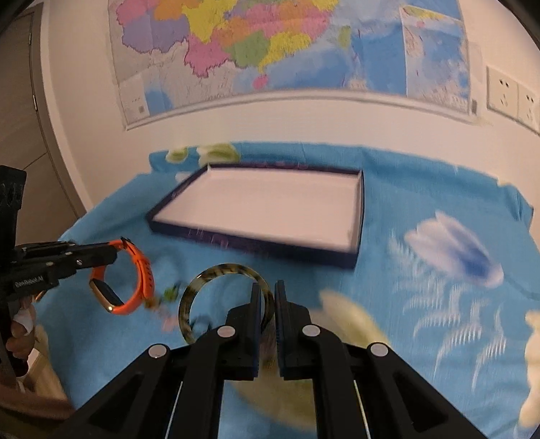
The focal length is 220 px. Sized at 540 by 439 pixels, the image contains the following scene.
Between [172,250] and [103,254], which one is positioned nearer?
[103,254]

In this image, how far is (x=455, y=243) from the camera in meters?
0.212

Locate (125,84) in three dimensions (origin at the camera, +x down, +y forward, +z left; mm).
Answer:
(-424, 475, 435)

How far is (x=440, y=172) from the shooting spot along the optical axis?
1.034 feet

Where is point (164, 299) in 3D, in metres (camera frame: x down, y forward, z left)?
(0.084, 0.206, 0.113)

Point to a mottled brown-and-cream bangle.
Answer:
[206, 277]

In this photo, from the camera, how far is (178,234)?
281 millimetres

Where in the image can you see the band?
(140, 273)

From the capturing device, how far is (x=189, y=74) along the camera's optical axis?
1.346 feet

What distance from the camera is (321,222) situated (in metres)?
0.279

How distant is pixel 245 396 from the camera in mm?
124

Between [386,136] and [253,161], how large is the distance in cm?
27.7

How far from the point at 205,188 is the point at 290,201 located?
0.169 m

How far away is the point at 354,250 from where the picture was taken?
0.193m

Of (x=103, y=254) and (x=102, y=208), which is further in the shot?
(x=102, y=208)

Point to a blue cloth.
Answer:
(426,209)

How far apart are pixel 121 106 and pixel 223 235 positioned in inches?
25.62

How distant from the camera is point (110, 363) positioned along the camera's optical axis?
0.140 meters

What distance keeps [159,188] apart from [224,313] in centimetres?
35.8

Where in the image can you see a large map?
(265, 40)

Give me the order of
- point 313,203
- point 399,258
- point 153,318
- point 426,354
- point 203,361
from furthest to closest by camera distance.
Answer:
point 313,203 → point 399,258 → point 153,318 → point 426,354 → point 203,361
